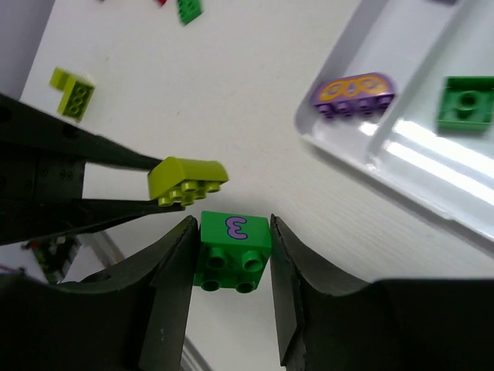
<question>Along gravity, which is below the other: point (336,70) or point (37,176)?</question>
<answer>point (336,70)</answer>
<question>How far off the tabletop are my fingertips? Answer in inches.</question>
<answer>5.6 in</answer>
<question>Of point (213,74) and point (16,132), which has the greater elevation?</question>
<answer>point (16,132)</answer>
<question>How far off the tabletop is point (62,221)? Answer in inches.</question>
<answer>7.0 in</answer>
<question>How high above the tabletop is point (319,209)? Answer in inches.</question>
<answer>0.0 in</answer>
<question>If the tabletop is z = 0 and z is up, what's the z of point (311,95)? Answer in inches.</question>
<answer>1.4 in</answer>
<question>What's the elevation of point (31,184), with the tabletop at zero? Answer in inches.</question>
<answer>7.3 in</answer>
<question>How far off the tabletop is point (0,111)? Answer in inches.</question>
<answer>8.3 in</answer>
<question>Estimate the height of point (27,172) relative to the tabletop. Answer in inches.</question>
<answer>7.5 in</answer>
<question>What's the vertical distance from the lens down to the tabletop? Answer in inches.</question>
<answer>10.5 in</answer>
